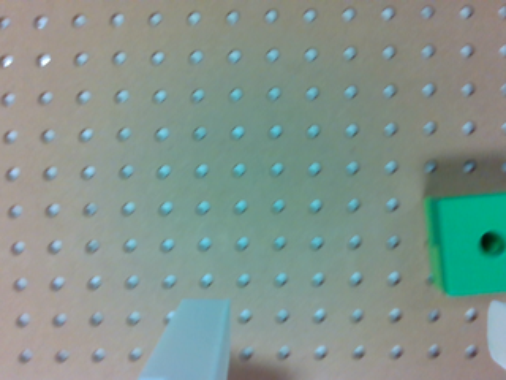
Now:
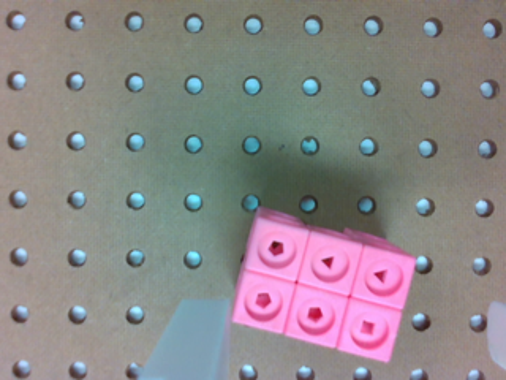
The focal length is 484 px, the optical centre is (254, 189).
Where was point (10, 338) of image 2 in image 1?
out of view
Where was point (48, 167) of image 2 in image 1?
[120, 342]
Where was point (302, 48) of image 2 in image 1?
[276, 263]
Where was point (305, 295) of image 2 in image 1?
out of view
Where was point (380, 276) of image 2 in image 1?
out of view
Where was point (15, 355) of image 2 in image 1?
out of view
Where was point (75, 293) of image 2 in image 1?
out of view
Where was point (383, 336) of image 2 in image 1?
out of view
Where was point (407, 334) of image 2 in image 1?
out of view
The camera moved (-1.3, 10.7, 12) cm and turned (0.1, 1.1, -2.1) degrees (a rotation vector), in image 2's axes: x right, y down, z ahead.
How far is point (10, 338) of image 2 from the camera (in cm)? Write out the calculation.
In image 1: out of view, so can't triangulate
Estimated depth ≈ 20.6 cm
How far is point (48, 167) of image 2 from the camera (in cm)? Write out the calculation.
In image 1: (120, 342)
Lens distortion: small
With the camera's turn undone = (120, 342) rotated by (-0.1, -1.1, 2.1) degrees = (104, 339)
Disparity in y = 339 - 167 = 172 px
Pixels from centre = 339 - 189 = 150 px
Depth = (focal length · move down - pixels from centre · move ahead) / disparity = (484 · 10.7 - 150 · 12) / 172 = (5178.8 - 1800) / 172 = 3378.8 / 172 = 19.6 cm
